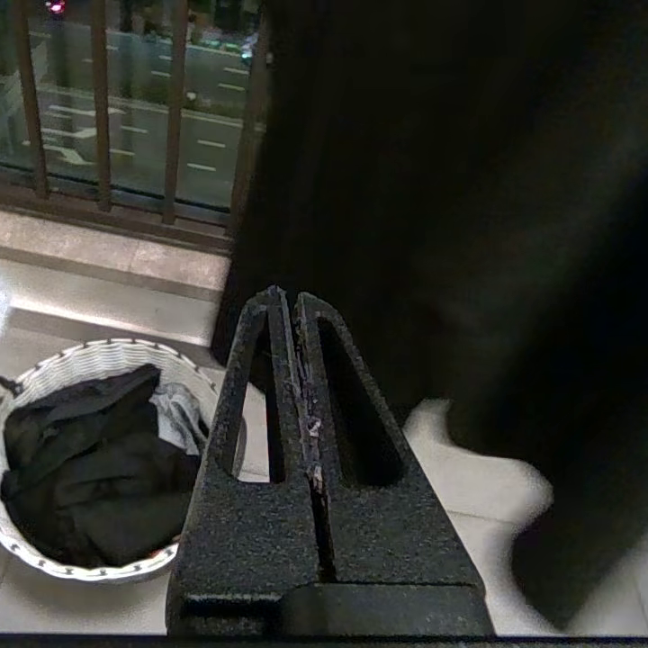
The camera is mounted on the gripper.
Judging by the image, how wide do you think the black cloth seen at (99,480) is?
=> My estimate is 24.4 centimetres.
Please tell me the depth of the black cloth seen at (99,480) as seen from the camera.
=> About 81.7 centimetres from the camera.
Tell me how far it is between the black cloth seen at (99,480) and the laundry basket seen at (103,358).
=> approx 20.8 centimetres
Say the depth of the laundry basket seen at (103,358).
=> 94.5 centimetres or so.
